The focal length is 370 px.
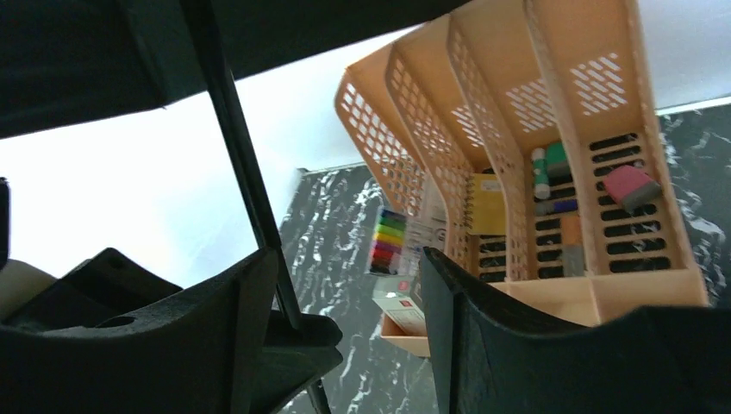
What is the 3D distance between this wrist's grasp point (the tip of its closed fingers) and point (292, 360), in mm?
54

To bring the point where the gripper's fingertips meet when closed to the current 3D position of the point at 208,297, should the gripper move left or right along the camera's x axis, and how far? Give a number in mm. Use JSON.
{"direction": "left", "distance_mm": 31}

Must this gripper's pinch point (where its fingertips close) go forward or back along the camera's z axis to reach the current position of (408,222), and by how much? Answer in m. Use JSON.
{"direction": "forward", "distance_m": 0.391}

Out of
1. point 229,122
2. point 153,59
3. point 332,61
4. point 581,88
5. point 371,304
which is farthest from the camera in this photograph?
point 332,61

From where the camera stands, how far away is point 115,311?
145 mm

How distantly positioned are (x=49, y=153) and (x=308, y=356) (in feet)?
2.338

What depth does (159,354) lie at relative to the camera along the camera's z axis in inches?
2.50

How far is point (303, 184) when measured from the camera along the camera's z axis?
2.922 feet

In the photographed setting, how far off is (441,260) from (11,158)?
0.762 m

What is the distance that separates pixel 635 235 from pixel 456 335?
17.47 inches

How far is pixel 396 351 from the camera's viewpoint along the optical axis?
1.762ft

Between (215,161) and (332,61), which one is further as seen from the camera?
(215,161)

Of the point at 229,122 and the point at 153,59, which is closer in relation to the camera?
the point at 229,122

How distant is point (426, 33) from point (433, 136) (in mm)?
135

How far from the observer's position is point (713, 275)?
384 mm

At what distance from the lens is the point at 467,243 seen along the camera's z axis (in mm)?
557

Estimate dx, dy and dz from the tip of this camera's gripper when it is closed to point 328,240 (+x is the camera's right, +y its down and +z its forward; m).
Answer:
(-0.066, 0.040, 0.589)

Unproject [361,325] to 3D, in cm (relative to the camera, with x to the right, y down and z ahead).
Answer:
(-0.7, 18.2, 59.2)

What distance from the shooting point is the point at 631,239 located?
430mm

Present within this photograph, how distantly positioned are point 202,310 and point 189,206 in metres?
0.814

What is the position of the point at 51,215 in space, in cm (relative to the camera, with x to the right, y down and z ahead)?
(-53.6, 0.7, 62.9)

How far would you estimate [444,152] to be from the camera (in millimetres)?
553

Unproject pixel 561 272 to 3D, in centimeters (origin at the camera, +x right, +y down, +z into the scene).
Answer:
(24.1, 7.5, 45.8)

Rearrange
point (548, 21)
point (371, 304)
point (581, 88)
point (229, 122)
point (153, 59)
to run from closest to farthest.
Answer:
1. point (229, 122)
2. point (153, 59)
3. point (548, 21)
4. point (581, 88)
5. point (371, 304)

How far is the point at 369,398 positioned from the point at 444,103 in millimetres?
436

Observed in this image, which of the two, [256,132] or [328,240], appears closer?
[328,240]

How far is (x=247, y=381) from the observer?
11.2 cm
